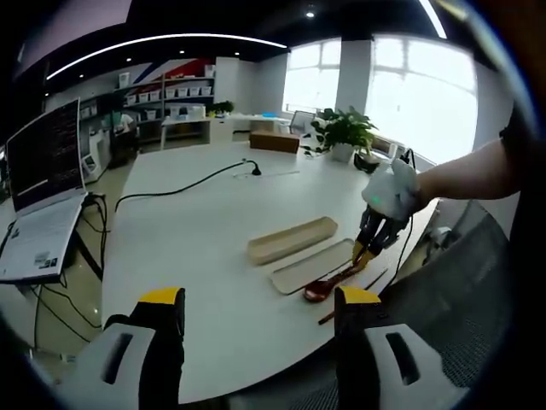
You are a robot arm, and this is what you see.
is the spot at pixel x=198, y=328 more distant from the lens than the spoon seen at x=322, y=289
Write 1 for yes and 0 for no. 0
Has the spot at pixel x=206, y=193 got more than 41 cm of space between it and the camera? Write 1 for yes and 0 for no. 1
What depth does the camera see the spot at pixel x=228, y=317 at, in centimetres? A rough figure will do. 24 cm
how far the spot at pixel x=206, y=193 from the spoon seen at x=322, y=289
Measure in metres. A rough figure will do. 0.44 m
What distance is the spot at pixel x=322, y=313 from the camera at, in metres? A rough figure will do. 0.25 m
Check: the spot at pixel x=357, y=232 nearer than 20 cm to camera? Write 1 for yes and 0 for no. 0
